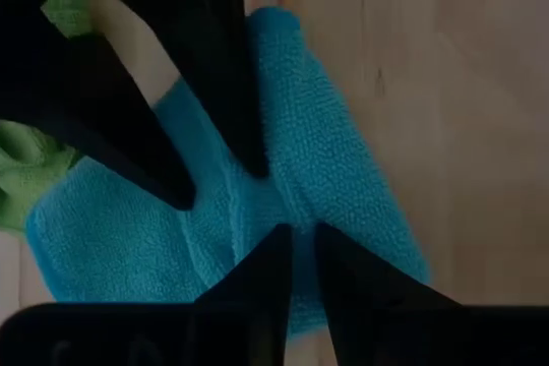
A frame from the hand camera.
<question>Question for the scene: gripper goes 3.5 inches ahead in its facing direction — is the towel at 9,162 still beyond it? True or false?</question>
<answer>false</answer>
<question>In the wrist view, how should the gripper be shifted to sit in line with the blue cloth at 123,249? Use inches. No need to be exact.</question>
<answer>3 inches left; 1 inch down</answer>
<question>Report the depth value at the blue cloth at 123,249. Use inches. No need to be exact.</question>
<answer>6 inches</answer>
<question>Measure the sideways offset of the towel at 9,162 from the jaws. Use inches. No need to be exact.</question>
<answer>6 inches left</answer>
